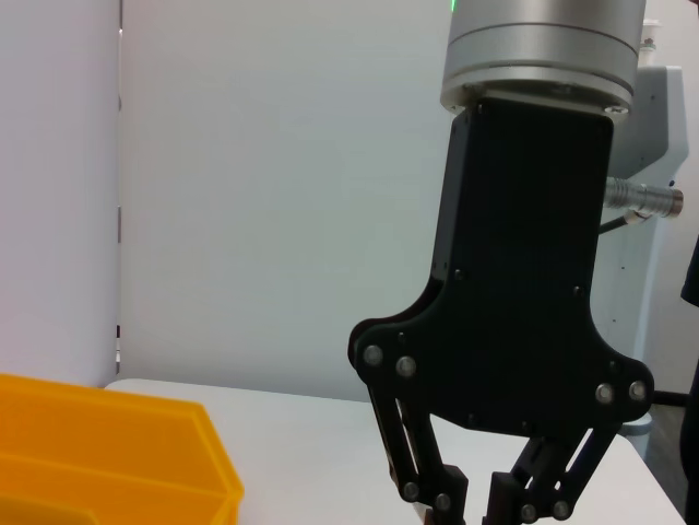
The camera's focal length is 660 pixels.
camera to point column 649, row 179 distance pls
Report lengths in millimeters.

About 1821 millimeters

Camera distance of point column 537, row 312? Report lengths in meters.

About 0.180 meters

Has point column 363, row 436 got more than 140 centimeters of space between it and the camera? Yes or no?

No

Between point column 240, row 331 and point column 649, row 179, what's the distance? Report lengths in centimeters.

About 141.3 centimeters

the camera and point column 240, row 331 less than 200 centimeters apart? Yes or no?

Yes

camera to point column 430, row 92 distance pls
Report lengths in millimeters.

About 756 millimeters

